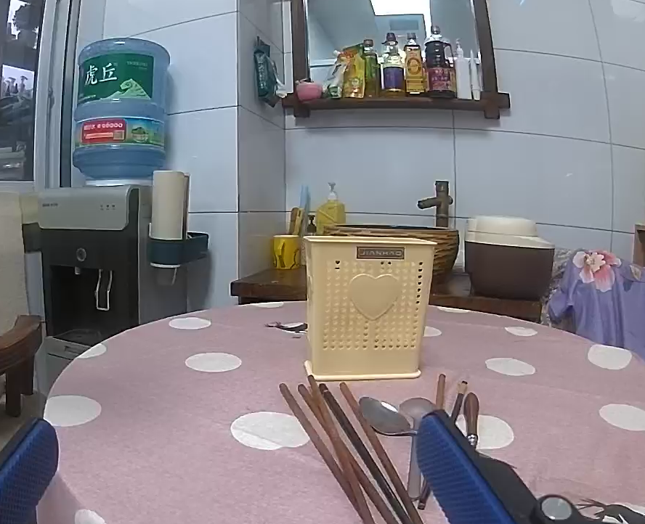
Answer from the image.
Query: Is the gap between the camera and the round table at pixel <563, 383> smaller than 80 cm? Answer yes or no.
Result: Yes.
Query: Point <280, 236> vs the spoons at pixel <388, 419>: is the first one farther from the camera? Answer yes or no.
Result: Yes.
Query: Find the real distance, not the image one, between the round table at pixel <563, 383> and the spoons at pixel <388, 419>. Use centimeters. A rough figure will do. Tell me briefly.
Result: The round table at pixel <563, 383> and the spoons at pixel <388, 419> are 26 cm apart.
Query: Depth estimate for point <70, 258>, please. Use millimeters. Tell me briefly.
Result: Measured from the camera, point <70, 258> is 1016 mm away.
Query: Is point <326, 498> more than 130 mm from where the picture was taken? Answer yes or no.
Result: Yes.
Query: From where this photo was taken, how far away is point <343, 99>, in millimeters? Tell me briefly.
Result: The z-distance from the camera to point <343, 99> is 1417 mm.
